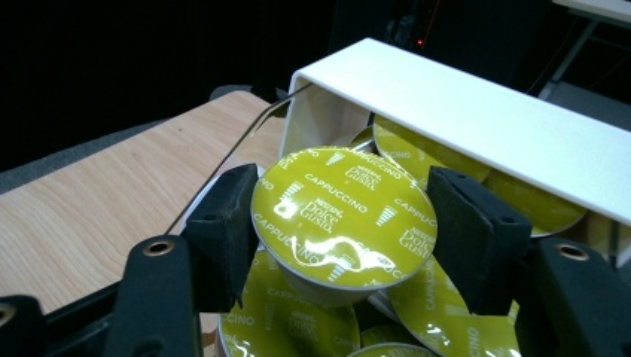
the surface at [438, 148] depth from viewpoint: 13 centimetres.
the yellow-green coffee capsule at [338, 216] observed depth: 8 centimetres.
